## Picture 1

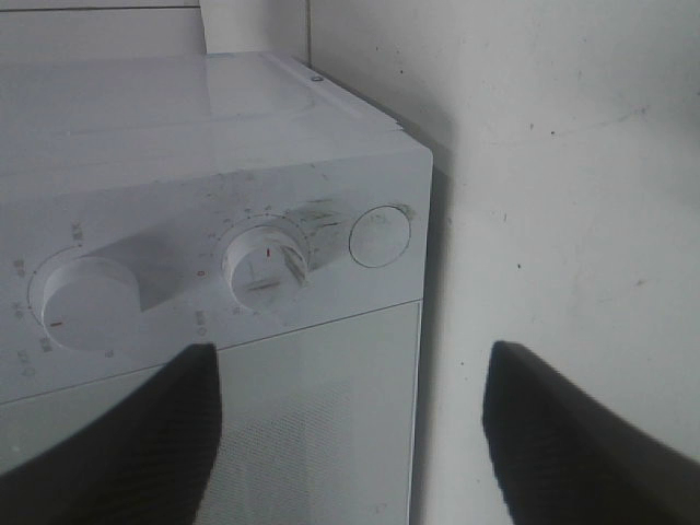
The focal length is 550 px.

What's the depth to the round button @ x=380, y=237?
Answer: Roughly 11.2 inches from the viewpoint.
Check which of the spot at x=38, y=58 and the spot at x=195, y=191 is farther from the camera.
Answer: The spot at x=38, y=58 is farther.
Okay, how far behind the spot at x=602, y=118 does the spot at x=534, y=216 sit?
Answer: 1.7 inches behind.
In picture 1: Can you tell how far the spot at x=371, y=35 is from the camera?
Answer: Roughly 14.5 inches from the viewpoint.
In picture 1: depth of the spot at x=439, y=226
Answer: Maybe 12.5 inches.
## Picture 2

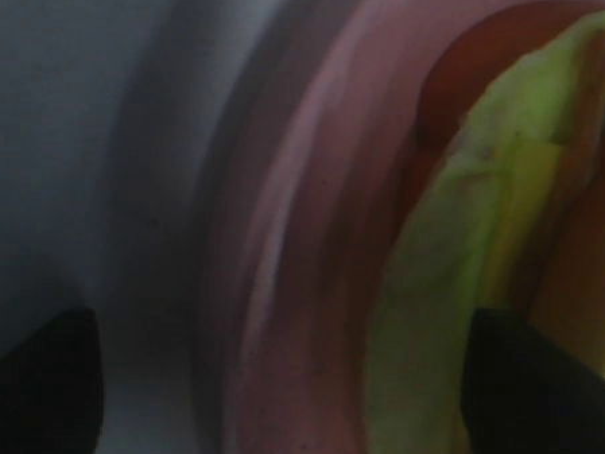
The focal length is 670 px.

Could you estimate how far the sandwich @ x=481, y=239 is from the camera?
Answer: Depth: 5.7 inches.
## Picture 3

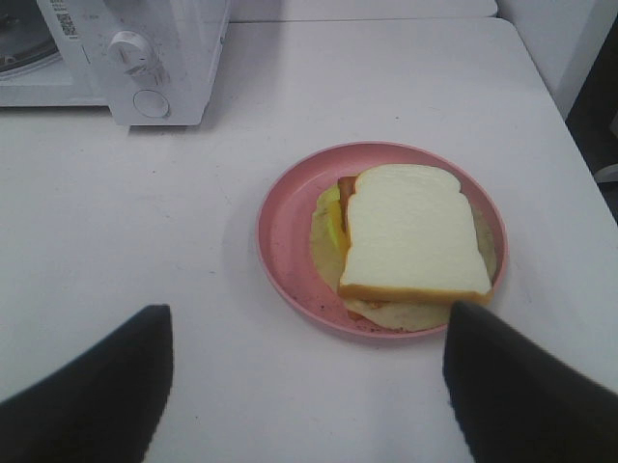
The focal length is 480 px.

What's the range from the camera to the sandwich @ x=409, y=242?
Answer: I'd say 14.8 inches.
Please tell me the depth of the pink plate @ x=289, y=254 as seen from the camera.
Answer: That's 16.9 inches.
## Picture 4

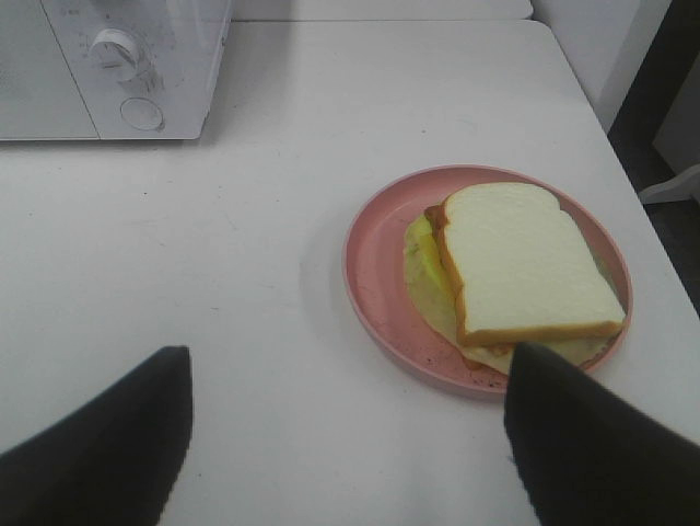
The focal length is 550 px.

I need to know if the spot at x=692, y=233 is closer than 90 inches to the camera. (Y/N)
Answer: Y
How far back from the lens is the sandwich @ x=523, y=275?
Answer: Somewhere near 14.8 inches.
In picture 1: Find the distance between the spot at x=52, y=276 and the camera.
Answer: Its depth is about 8.9 inches.
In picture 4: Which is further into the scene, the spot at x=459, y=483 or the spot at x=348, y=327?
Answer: The spot at x=348, y=327 is the more distant one.
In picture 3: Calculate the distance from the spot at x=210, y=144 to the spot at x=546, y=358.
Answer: My estimate is 18.8 inches.
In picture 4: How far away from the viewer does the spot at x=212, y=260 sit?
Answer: Maybe 17.7 inches.
